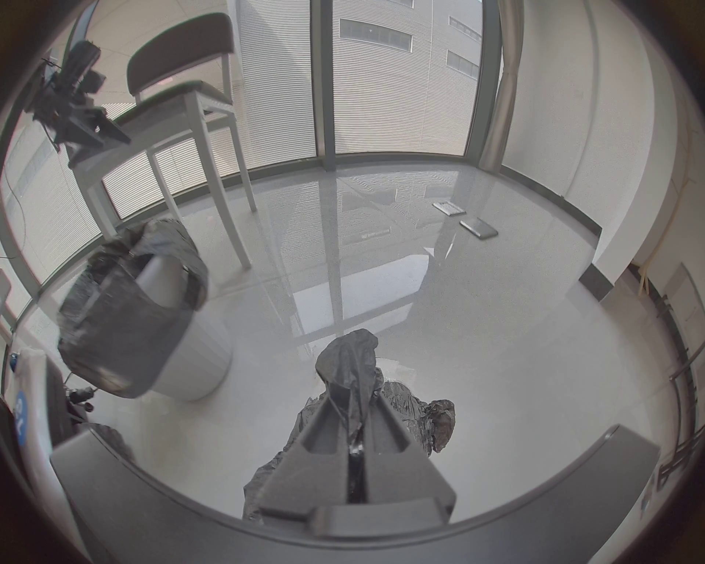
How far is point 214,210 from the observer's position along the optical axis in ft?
1.709
